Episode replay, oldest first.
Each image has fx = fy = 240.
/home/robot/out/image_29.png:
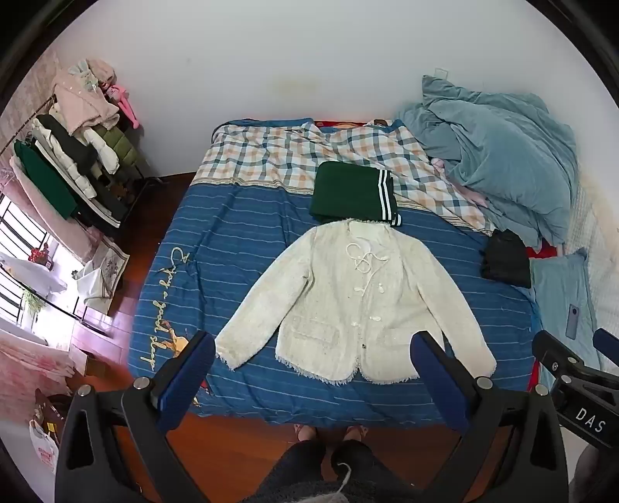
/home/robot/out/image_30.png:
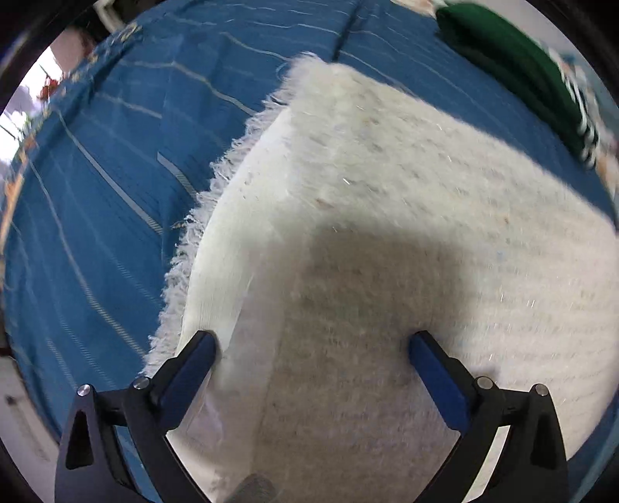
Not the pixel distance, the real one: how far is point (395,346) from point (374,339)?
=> 0.4 inches.
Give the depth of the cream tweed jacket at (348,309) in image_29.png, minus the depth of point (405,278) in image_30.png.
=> 23.9 inches.
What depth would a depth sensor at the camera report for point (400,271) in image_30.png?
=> 4.2 inches.
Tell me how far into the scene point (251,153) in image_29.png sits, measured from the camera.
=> 44.3 inches.
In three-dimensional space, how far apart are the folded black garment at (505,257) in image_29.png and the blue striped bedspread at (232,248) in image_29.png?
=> 42.7 inches.
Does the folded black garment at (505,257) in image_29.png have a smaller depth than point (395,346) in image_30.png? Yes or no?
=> No.
